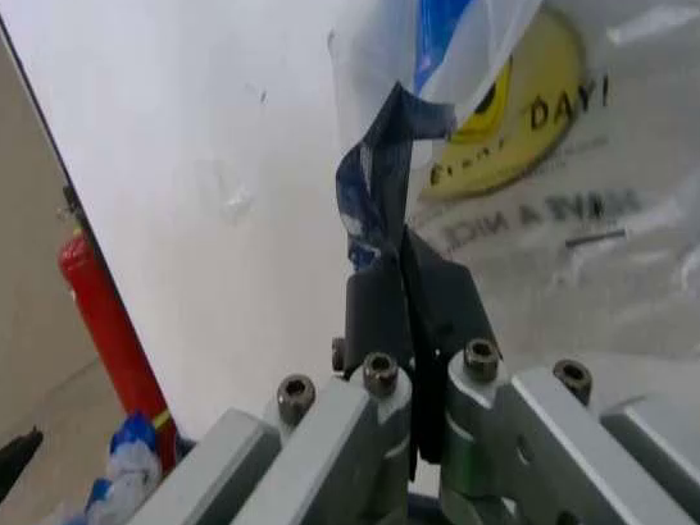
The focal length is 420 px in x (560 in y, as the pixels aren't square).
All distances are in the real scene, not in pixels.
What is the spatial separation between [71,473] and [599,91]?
1551 mm

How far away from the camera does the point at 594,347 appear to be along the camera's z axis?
33.0cm

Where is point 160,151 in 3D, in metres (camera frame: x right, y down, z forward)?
(-0.267, -0.118, 0.589)

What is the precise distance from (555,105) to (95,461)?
4.829 ft

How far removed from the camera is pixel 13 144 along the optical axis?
68.10 inches

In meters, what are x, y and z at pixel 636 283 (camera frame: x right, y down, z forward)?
(0.208, 0.012, 0.296)

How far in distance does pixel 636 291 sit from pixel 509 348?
10.6 cm

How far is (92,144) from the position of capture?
27.23 inches

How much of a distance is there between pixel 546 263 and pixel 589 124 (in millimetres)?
85

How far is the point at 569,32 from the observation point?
26.0 centimetres

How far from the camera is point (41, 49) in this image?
0.68 metres

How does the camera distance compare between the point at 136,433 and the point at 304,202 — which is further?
the point at 136,433

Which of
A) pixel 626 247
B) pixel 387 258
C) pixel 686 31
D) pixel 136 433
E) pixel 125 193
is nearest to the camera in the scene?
pixel 387 258

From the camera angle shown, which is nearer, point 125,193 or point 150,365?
point 125,193

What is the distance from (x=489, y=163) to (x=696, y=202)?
5.14 inches

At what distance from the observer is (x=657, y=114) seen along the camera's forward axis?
0.26 m

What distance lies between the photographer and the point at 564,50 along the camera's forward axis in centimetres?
26.5

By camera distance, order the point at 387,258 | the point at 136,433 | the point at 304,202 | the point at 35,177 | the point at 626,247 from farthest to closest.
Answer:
the point at 35,177
the point at 136,433
the point at 304,202
the point at 626,247
the point at 387,258

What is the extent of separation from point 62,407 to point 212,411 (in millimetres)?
1317

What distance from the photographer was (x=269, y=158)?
0.47 m

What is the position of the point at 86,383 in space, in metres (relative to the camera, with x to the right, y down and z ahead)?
(-1.137, 0.392, 1.807)

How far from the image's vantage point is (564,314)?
1.094 feet
